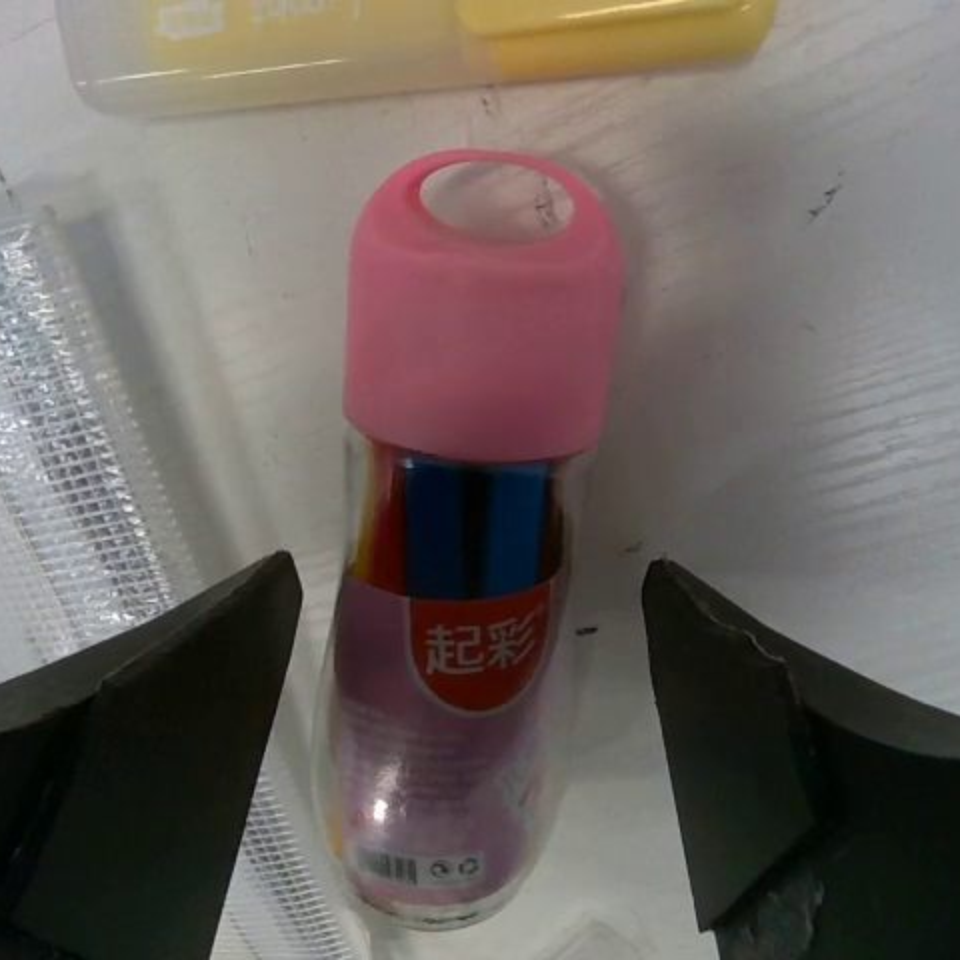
Taking the top-left corner as the origin, which would have the maximum y pixel coordinate, the yellow pen at pixel column 423, row 41 or the pink cap at pixel column 473, row 401? the pink cap
Suppose the image is a map with north at the bottom. Is the yellow pen at pixel column 423, row 41 north of the pink cap at pixel column 473, row 401? no
